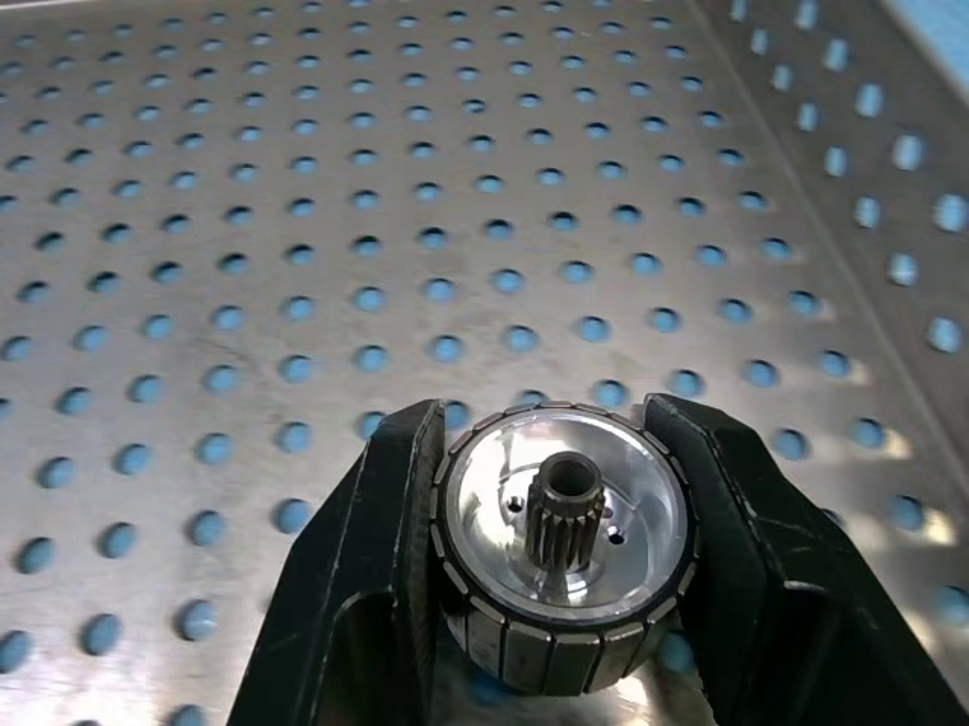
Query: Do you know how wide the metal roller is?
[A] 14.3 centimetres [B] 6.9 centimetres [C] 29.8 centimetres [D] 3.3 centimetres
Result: [D]
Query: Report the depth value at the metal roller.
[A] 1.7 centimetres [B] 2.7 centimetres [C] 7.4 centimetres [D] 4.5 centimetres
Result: [C]
